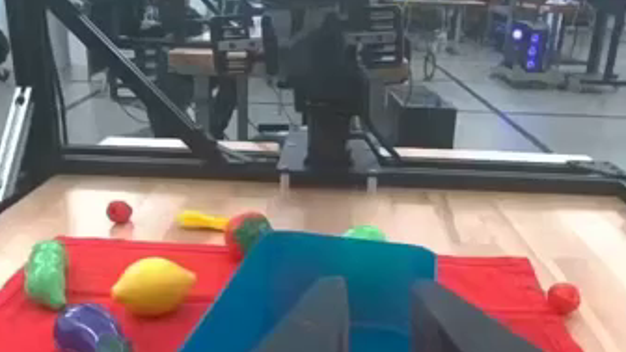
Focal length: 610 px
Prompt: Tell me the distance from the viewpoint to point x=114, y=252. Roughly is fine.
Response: Around 56 centimeters.

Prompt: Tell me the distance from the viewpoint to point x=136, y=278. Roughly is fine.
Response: Around 44 centimeters.

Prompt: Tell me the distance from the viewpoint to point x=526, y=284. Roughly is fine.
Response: Around 52 centimeters.

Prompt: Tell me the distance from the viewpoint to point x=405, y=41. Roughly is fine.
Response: Around 60 centimeters.

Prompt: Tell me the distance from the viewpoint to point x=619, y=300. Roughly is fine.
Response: Around 50 centimeters.

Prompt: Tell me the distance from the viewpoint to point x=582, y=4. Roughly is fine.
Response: Around 450 centimeters.

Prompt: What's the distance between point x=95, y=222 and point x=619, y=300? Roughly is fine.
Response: Around 50 centimeters.

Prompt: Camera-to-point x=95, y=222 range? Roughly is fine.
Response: Around 63 centimeters.

